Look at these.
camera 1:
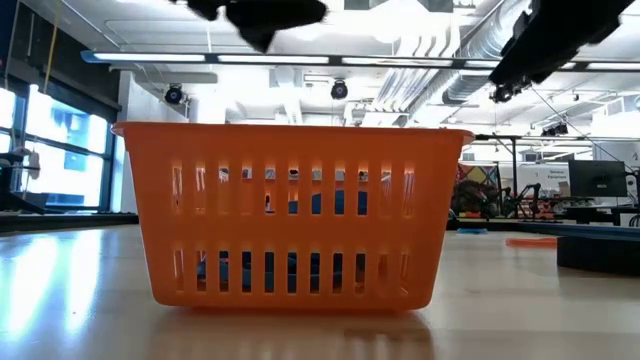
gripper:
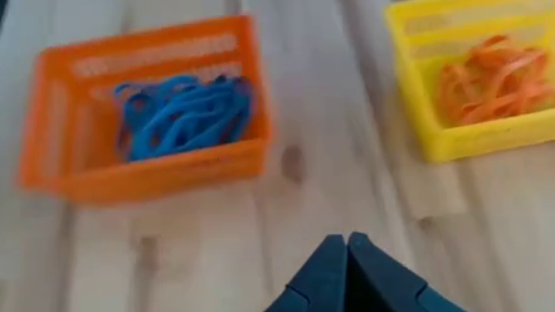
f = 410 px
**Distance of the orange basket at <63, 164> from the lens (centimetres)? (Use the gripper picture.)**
28.2 cm.

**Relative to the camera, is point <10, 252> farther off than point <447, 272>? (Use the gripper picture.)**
yep

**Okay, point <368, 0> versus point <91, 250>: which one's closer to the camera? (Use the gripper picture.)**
Point <91, 250> is closest.

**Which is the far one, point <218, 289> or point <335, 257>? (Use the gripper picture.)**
Point <218, 289> is further away.

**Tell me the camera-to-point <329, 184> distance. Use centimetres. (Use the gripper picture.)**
The camera is 28.3 cm from point <329, 184>.

